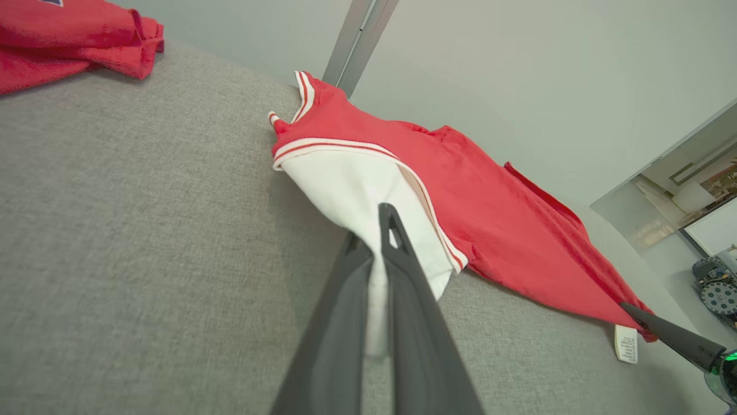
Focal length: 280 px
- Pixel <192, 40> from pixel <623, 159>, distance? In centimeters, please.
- It's about 119.0 centimeters.
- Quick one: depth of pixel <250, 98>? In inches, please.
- About 9.8 inches from the camera.
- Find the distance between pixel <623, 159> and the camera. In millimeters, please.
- About 844 millimeters.
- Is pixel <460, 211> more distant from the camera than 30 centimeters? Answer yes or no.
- no
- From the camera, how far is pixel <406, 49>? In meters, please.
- 0.569 meters, roughly.
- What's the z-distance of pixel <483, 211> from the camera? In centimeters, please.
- Pixel <483, 211> sits about 28.8 centimeters away.
